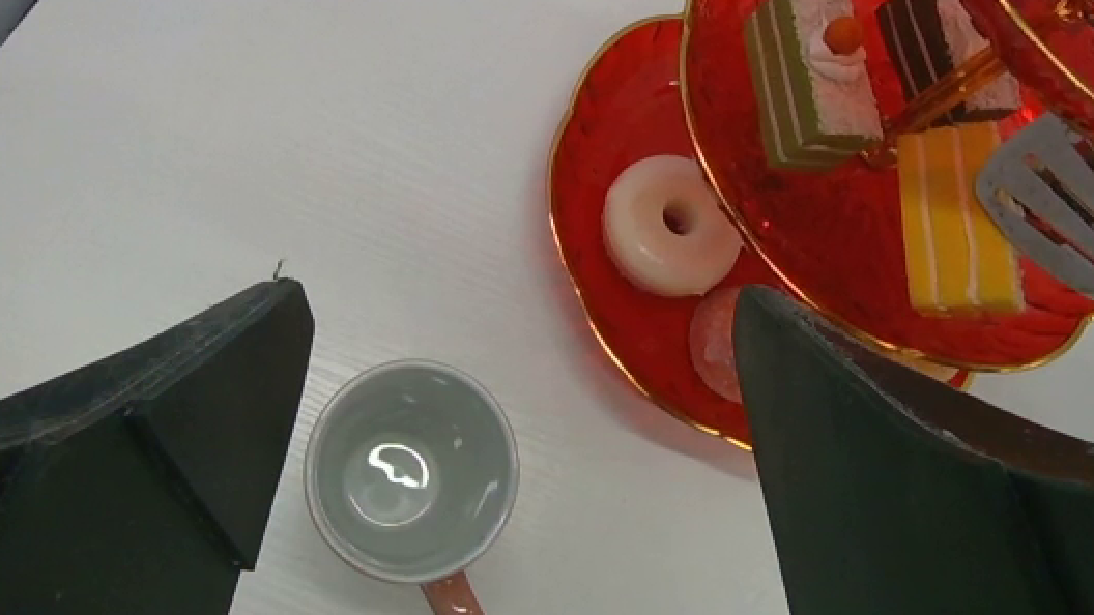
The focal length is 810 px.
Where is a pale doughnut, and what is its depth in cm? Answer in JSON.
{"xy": [672, 241], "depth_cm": 38.1}
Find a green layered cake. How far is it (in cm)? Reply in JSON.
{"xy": [819, 119], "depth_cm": 28.1}
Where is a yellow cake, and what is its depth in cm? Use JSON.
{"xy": [962, 268], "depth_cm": 28.3}
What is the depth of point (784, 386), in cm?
11.8
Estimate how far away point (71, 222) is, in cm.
35.0
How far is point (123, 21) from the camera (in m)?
0.389
